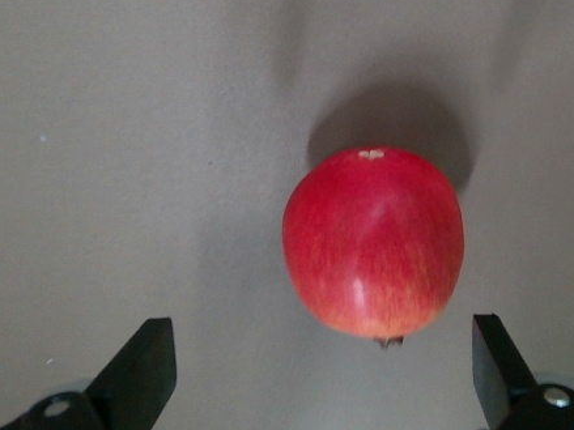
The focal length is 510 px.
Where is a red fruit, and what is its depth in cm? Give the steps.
Position in the image: (373, 217)
Endpoints: (343, 331), (401, 151)
Size in the image = sqrt((401 - 343)^2 + (331 - 151)^2) = 189 px
Physical size: about 7.2 cm
Distance from the camera = focal length * physical size / size in the image = 510 * 7.2 / 189 = 19.4 cm
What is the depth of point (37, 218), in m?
0.249
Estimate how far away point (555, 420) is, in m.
0.097
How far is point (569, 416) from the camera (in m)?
0.098
